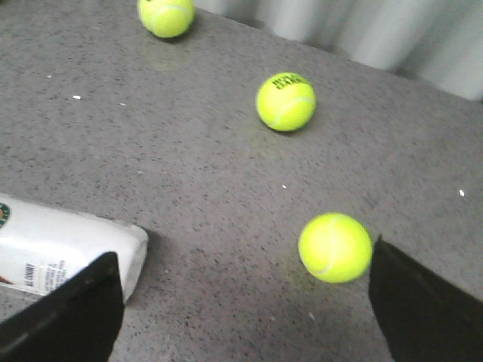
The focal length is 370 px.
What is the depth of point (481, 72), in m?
0.503
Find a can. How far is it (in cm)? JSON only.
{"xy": [69, 253], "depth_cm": 28.7}
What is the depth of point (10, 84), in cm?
43.9
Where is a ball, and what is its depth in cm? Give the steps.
Pixel: (336, 247)
Edges: (335, 212), (335, 283)
Size in the image = 283 − 212 = 71 px
Real size ≈ 6.6 cm
Depth = focal length × real size / size in the image = 370 × 6.6 / 71 = 34.4 cm
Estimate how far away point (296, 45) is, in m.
0.541
